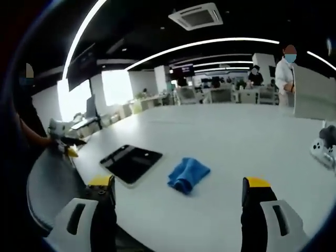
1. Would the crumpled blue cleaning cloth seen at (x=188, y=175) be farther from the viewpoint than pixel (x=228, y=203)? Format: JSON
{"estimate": true}
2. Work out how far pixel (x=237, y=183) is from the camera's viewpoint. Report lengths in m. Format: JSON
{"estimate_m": 0.199}
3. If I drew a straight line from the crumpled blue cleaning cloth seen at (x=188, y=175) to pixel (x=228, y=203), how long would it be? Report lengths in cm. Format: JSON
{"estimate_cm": 11.0}
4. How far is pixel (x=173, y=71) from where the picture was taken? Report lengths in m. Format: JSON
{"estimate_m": 2.928}
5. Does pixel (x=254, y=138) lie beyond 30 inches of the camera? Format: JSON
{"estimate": false}
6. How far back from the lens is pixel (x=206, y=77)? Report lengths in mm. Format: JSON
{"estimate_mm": 6125}
